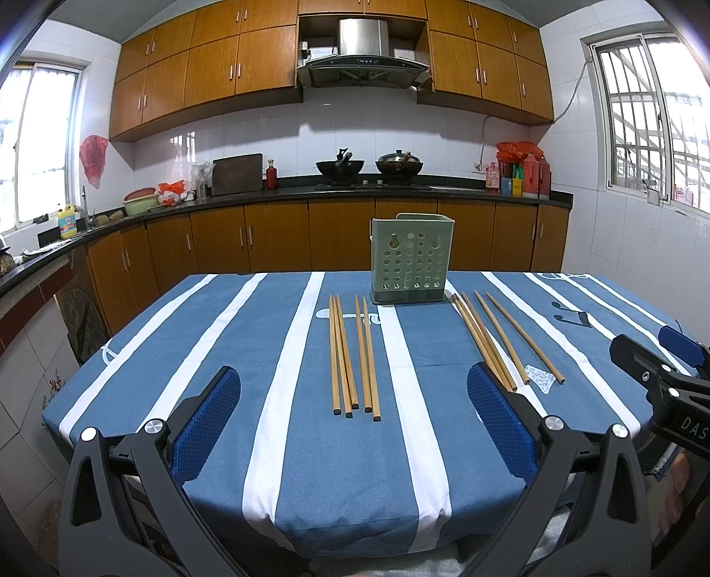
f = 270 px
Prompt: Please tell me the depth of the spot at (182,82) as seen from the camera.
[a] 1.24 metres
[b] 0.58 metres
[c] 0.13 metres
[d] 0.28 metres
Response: a

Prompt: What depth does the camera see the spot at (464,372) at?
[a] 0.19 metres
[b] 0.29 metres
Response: b

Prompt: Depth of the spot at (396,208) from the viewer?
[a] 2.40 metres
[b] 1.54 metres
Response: b

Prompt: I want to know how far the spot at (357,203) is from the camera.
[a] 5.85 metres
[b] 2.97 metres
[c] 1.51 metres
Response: c

